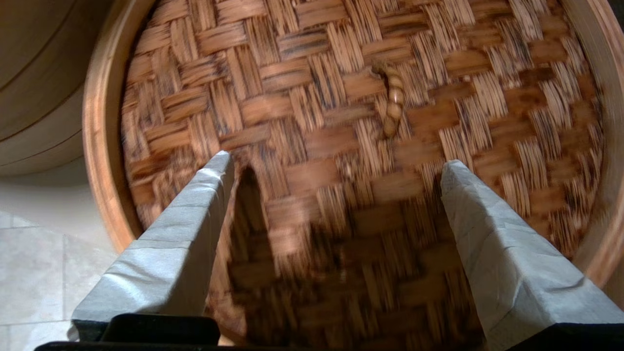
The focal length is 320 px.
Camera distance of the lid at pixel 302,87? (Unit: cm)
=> I'd say 15.6 cm.
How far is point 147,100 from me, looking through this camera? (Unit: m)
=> 0.159 m, roughly.
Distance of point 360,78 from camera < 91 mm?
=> No.
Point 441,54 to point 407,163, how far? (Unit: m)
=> Roughly 0.058 m.
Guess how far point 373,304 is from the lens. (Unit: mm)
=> It's 149 mm away.
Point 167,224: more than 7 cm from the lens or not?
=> Yes.
